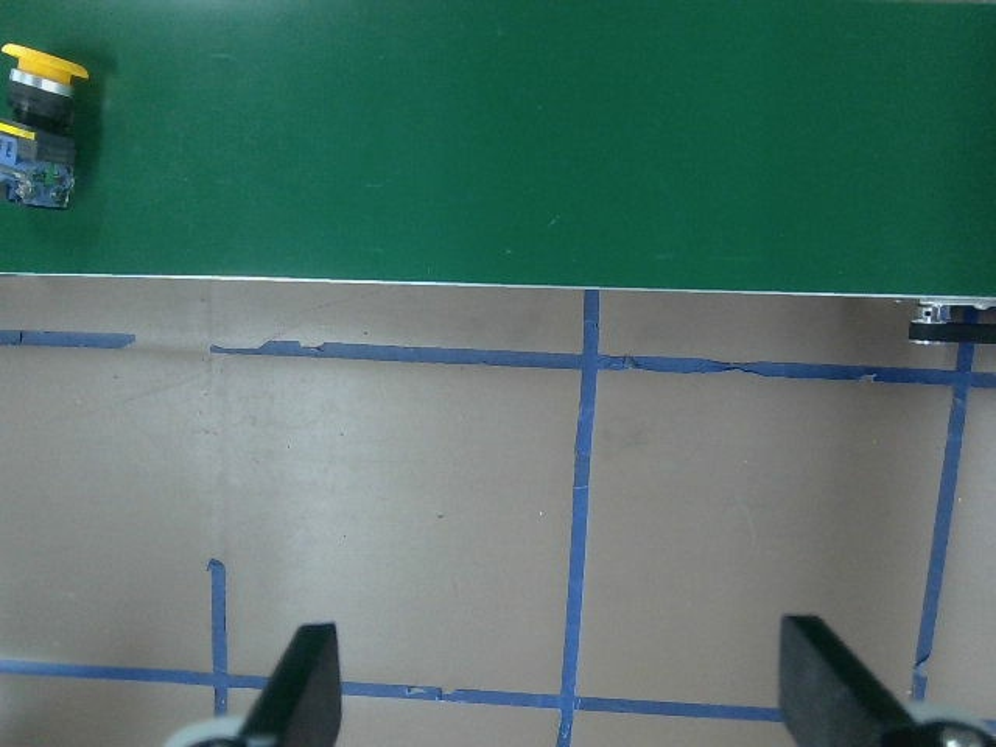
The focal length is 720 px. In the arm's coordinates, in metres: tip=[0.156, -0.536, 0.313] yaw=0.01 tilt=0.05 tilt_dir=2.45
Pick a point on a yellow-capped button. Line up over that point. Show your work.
Yellow-capped button: at (36, 63)
Spot straight below the gripper: (541, 428)
Error right in the picture ≈ -0.251 m
Error up in the picture ≈ 0.208 m
Picture right, in the arm's axes = (cos(yaw), sin(yaw)) = (cos(0.01), sin(0.01)) = (1.000, 0.010)
Picture up, in the arm's axes = (-sin(yaw), cos(yaw)) = (-0.010, 1.000)
Move = error right * picture right + error up * picture up = -0.251 * (1.000, 0.010) + 0.208 * (-0.010, 1.000) = (-0.253, 0.205) m
New position = tip + move = (0.156, -0.536) + (-0.253, 0.205) = (-0.097, -0.331) m
Distance to move = sqrt((-0.253)^2 + 0.205^2) = 0.326 m
Lined up before moving (within 0.02 m)? 0.326 >= 0.02, so no
